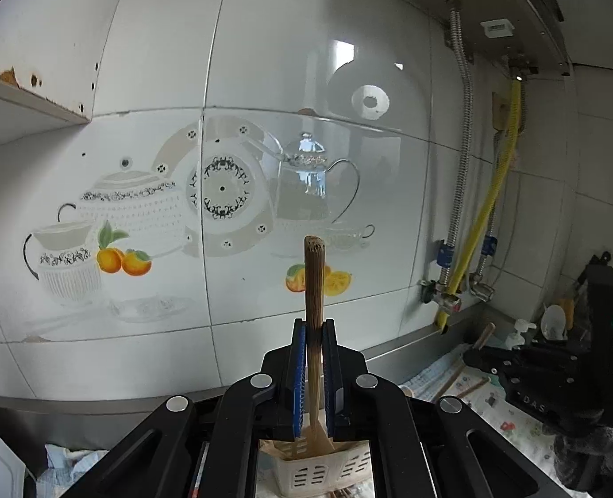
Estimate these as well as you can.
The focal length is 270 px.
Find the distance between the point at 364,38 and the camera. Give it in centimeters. Around 28.3 cm.
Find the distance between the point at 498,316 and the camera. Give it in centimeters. Around 55.5 cm.
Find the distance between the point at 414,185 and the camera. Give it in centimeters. Around 39.0 cm.
